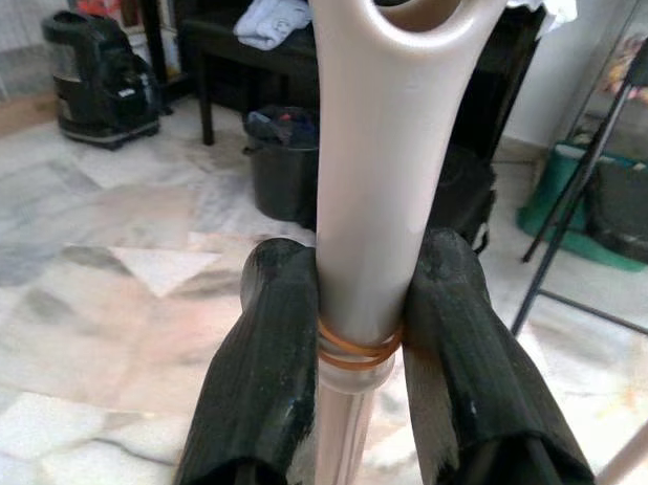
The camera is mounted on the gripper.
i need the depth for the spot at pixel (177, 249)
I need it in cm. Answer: 119 cm
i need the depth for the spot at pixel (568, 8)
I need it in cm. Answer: 101 cm
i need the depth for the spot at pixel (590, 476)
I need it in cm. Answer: 7 cm
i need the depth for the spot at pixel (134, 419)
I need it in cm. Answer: 83 cm
